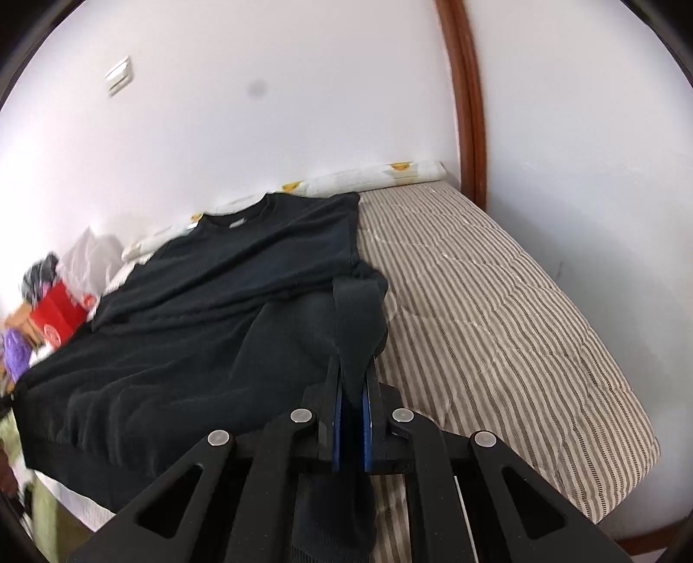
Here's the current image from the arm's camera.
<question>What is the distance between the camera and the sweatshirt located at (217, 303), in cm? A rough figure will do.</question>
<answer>29 centimetres</answer>
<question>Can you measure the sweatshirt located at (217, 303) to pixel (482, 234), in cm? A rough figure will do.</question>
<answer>39 centimetres</answer>
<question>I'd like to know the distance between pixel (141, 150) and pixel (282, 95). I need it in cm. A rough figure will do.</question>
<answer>40 centimetres</answer>
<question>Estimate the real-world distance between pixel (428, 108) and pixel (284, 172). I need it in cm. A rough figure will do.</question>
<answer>37 centimetres</answer>
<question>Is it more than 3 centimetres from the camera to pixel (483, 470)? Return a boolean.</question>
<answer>true</answer>
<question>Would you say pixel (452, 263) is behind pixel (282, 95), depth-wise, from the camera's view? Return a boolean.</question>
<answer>false</answer>
